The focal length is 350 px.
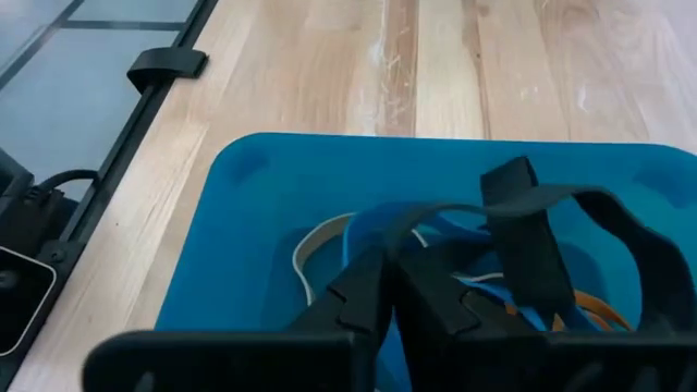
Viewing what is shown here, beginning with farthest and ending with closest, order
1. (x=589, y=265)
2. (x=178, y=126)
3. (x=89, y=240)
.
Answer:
1. (x=178, y=126)
2. (x=89, y=240)
3. (x=589, y=265)

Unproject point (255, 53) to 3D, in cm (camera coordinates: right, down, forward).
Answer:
(-7.5, -11.4, 27.8)

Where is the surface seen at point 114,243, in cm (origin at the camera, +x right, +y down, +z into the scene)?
(-13.3, 2.6, 19.9)

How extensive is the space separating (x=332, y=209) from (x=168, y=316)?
3.65 inches

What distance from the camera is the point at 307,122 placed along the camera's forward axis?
236mm

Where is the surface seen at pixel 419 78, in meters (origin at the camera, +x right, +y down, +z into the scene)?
(0.049, -0.084, 0.250)

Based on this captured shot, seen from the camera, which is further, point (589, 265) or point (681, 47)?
point (681, 47)

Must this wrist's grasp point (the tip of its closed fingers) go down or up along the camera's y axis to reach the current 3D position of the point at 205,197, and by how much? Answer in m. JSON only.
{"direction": "up", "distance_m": 0.019}

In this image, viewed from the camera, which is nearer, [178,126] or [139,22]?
[178,126]

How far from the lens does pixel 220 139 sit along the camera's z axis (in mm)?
233

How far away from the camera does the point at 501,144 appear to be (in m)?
0.14

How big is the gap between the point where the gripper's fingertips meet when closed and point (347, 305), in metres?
0.04

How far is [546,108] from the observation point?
0.23 metres

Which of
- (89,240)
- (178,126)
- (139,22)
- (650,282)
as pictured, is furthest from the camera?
(139,22)

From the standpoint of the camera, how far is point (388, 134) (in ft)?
0.74

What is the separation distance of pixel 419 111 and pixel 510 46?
0.313 ft

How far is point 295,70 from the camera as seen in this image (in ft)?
0.86

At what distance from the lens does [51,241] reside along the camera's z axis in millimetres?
191

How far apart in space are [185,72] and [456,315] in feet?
0.89

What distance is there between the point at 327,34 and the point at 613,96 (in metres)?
0.21

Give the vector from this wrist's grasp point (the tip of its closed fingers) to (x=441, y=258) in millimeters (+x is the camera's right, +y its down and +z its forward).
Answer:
(32, 9, 54)

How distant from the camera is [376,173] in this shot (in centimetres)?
15.6

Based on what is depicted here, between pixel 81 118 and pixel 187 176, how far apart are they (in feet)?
5.04

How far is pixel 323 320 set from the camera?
0.202 feet

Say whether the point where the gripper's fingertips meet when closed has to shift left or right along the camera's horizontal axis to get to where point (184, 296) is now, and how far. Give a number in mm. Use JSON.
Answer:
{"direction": "left", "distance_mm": 66}

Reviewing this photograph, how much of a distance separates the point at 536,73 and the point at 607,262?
0.14 m

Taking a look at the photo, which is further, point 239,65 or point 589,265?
point 239,65
